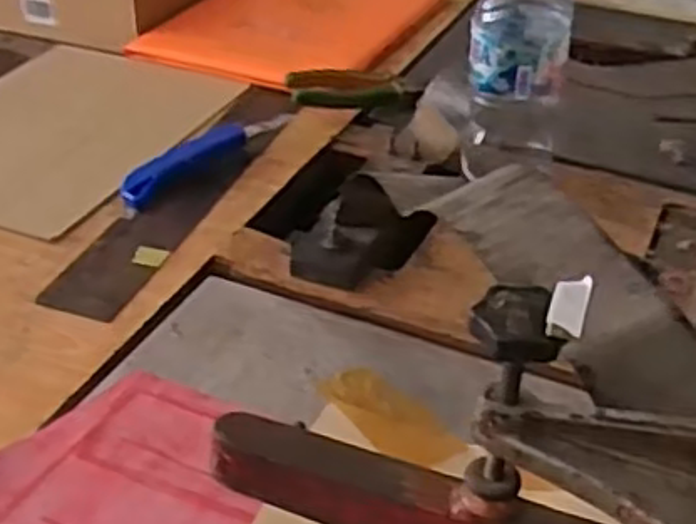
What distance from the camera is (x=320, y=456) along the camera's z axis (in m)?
0.424

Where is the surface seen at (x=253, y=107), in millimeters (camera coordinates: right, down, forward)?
(-93, -149, 932)

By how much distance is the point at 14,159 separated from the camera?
0.872 metres

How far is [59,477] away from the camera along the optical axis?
20.64 inches

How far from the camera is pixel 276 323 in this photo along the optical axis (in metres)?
0.652

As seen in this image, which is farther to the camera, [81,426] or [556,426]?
[81,426]

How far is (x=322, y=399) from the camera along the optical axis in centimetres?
58.5

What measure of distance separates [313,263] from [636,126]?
0.377m

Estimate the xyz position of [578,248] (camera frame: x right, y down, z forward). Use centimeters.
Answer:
(11.0, -0.6, 46.0)

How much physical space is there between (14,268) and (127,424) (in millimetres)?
194

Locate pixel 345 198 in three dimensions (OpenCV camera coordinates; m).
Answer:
(-0.002, -0.047, 0.722)

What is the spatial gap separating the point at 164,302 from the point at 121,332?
4.3 centimetres

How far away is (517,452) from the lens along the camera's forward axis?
0.362 meters

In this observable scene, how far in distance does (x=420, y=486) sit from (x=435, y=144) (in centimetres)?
44.1

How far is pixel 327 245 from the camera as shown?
0.709m

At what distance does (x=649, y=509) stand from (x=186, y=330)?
377mm

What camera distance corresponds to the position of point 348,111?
3.102ft

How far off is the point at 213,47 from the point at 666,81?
493 mm

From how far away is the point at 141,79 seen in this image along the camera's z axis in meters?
1.026
